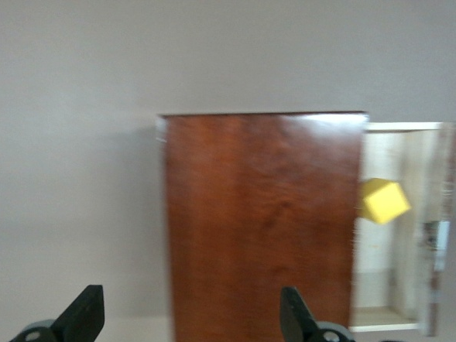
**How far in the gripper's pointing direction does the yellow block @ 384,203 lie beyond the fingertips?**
27.1 centimeters

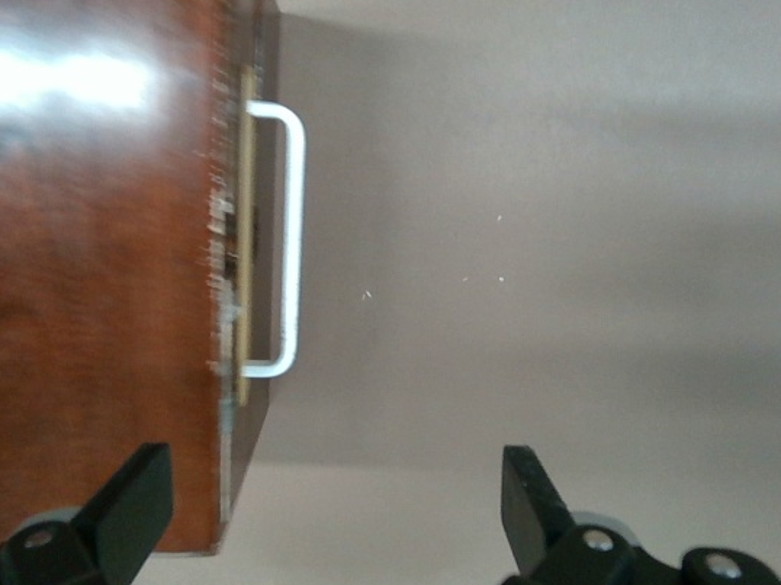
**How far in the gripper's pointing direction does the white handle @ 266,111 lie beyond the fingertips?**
17.5 centimeters

